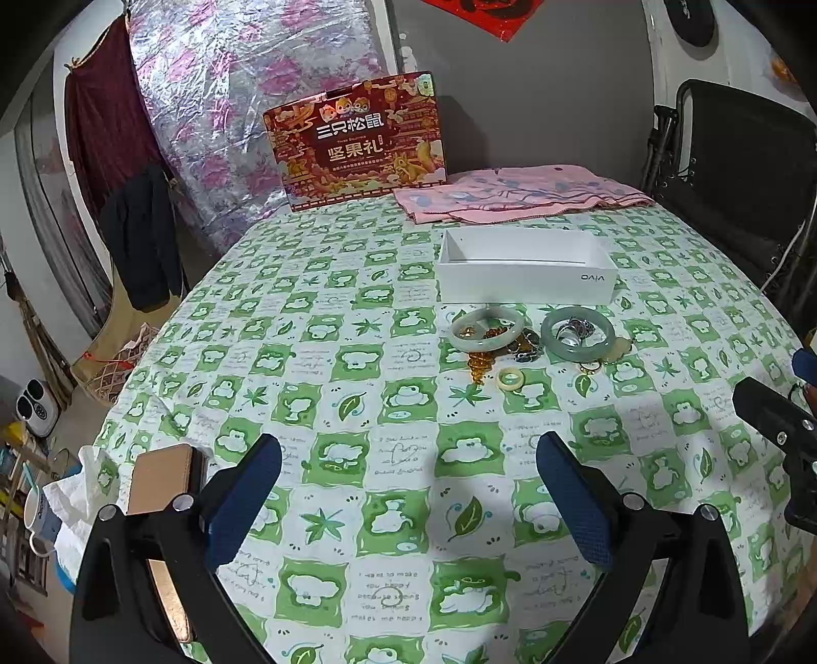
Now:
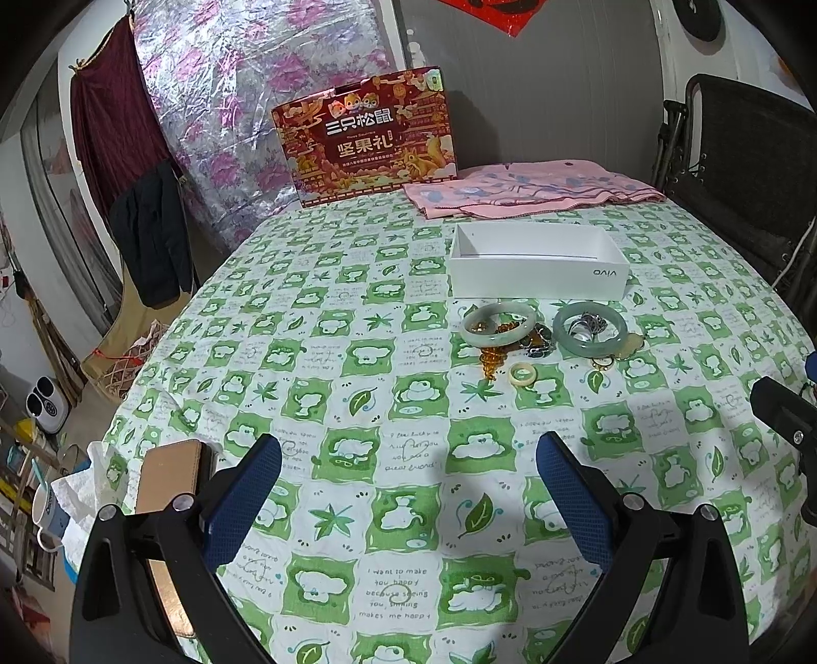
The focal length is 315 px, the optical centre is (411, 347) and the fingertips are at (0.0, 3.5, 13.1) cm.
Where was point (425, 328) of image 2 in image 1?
[414, 333]
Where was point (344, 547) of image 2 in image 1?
[336, 551]
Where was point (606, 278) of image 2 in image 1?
[594, 282]
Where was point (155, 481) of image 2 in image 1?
[147, 486]
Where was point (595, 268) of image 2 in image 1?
[583, 273]
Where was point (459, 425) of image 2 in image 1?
[448, 429]
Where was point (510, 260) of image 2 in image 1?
[498, 265]
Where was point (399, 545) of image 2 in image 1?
[389, 549]
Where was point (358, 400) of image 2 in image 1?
[348, 404]
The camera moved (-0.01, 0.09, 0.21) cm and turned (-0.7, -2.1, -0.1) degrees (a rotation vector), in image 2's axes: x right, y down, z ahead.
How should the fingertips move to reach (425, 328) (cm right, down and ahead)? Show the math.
In image 1: (414, 333)
Lens distortion: small
Corrected for the turn = (414, 333) rotated by (0.7, 2.1, 0.1) degrees = (426, 329)
Disparity in x = 426 - 425 = 1 px, too small to triangulate
Depth ~ 29.2 cm
Right of the camera = (x - centre x) * depth / focal length = (425 - 411) * 29.2 / 315 = 1.3 cm
Down from the camera = (y - centre y) * depth / focal length = (328 - 347) * 29.2 / 315 = -1.8 cm
From the fingertips = (right, down, depth) - fingertips = (1.3, -1.8, 29.2) - (0.0, 3.5, 13.1) = (1.3, -5.3, 16.1) cm
Between the fingers? no
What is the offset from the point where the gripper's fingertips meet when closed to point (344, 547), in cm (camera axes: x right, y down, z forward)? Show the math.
In image 1: (336, 551)
Lens distortion: too large to triangulate
Depth ~ 16.0 cm
Right of the camera ~ -4.0 cm
Down from the camera ~ 12.1 cm
From the fingertips = (right, down, depth) - fingertips = (-4.0, 12.1, 16.0) - (0.0, 3.5, 13.1) = (-4.0, 8.6, 2.9) cm
Between the fingers? no
